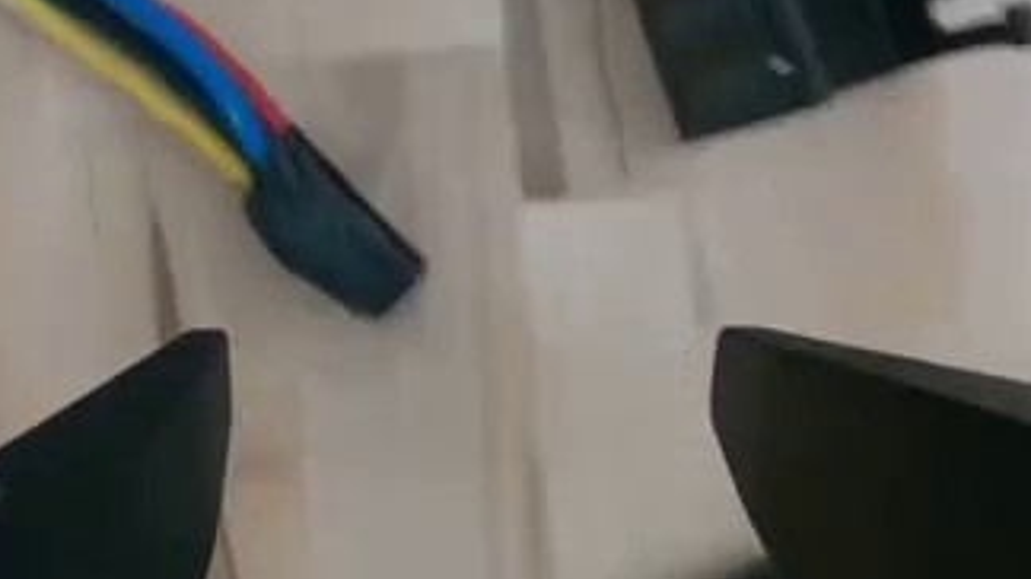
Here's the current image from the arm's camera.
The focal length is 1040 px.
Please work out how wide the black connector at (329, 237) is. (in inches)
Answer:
~0.7 in
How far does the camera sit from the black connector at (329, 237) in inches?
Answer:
~7.4 in
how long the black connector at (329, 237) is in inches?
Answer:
~1.4 in
